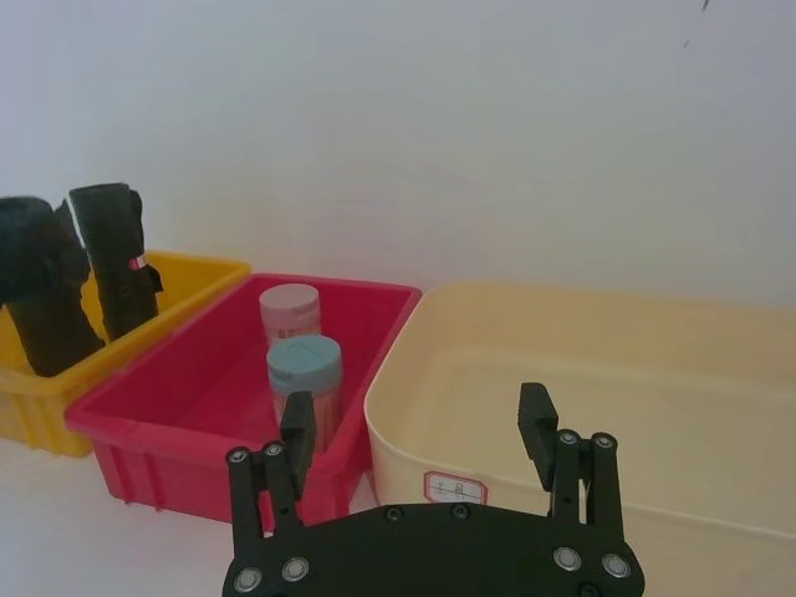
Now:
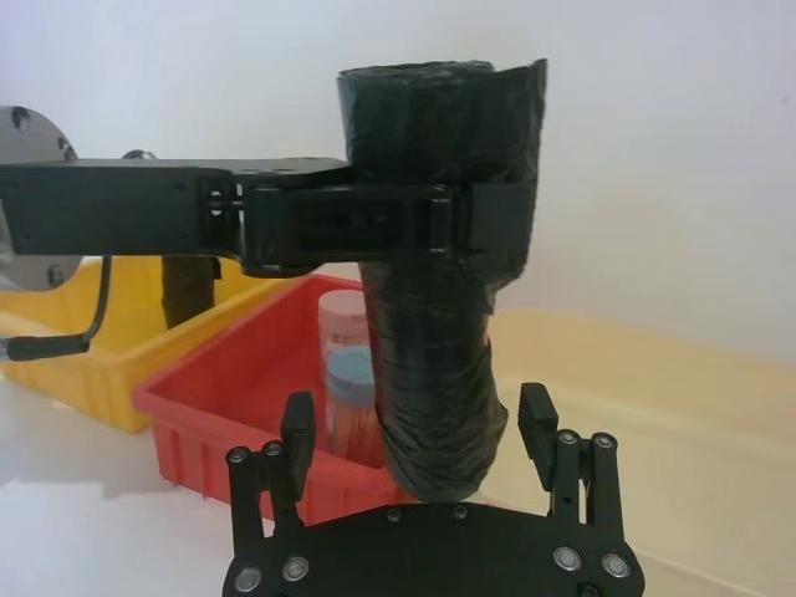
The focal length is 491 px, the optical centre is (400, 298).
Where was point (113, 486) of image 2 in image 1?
[64, 511]
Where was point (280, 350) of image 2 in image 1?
[229, 353]
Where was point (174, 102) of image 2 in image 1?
[93, 116]
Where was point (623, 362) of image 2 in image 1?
[569, 321]
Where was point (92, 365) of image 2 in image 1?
[27, 392]
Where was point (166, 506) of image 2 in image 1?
[118, 524]
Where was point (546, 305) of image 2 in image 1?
[491, 275]
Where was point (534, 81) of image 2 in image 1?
moved
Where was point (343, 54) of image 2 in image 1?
[257, 47]
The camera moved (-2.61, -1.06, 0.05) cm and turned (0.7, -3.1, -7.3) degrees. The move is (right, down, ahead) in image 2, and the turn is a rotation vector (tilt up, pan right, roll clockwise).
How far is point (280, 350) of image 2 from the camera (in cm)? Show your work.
In image 1: (229, 353)
Lens distortion: small
With the camera's turn undone = (229, 353) rotated by (-0.7, 3.1, 7.3) degrees = (252, 338)
Parallax in x = 252 − 280 = -28 px
Pixels from centre = 252 − 400 = -148 px
Depth = (focal length × move right − pixels from centre × move ahead) / parallax = (491 × (-2.61) − (-148) × 0.05) / (-28) = (-1281.51 − (-7.4)) / (-28) = -1274.11 / (-28) = 45.5 cm
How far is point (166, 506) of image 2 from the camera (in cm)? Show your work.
In image 1: (118, 524)
Lens distortion: small
With the camera's turn undone = (118, 524) rotated by (-0.7, 3.1, 7.3) degrees = (125, 489)
Parallax in x = 125 − 166 = -41 px
Pixels from centre = 125 − 400 = -275 px
Depth = (focal length × move right − pixels from centre × move ahead) / parallax = (491 × (-2.61) − (-275) × 0.05) / (-41) = (-1281.51 − (-13.75)) / (-41) = -1267.76 / (-41) = 30.9 cm
